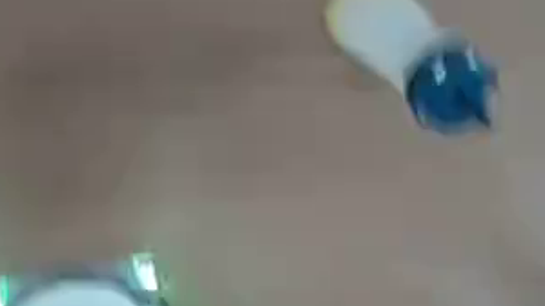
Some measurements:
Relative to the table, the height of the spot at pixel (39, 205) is 0.000 meters.
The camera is 0.533 meters above the table.
